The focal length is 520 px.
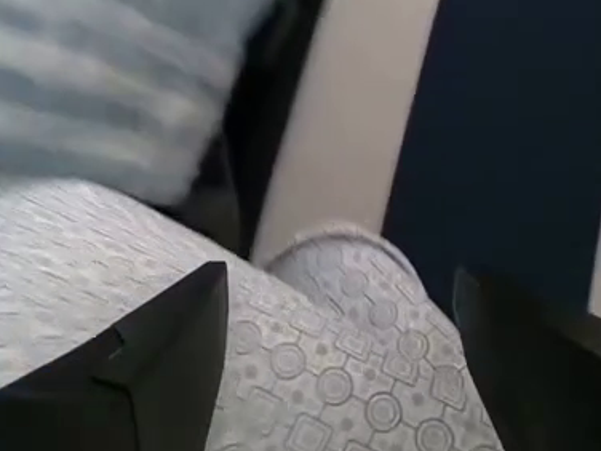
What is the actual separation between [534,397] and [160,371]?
5.4 cm

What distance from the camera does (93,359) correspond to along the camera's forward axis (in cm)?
6.4

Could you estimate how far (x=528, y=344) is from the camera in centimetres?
7.7

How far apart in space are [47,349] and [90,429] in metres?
0.078

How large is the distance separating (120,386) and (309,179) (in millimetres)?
173

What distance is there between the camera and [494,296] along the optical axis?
87 millimetres

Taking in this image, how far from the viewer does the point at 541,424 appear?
7.6 cm

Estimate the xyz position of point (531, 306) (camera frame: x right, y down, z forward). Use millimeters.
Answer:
(36, 13, 82)

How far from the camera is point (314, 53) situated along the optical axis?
0.247m

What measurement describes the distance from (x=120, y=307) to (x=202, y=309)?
0.049 metres

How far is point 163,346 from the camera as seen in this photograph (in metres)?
0.069

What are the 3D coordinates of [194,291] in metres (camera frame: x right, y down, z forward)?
(-0.018, 0.011, 0.087)

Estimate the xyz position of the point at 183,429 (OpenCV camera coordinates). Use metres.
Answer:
(-0.018, 0.031, 0.080)

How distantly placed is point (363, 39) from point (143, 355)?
0.641ft

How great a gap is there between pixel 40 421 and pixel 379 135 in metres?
0.177

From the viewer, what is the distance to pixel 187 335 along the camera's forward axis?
0.079 metres

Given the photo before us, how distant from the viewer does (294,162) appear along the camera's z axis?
235 millimetres

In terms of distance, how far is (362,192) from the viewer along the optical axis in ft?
0.660
